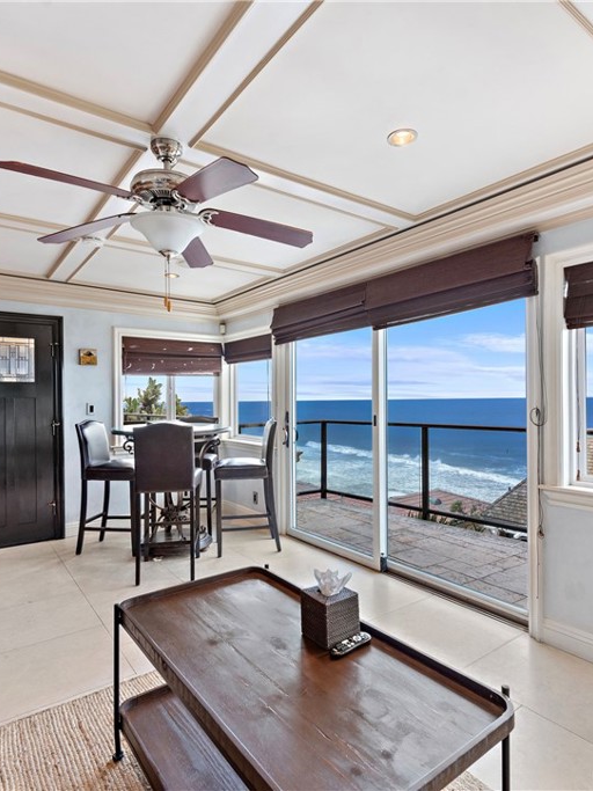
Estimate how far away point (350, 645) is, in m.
1.606
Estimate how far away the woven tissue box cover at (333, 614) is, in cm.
163.4
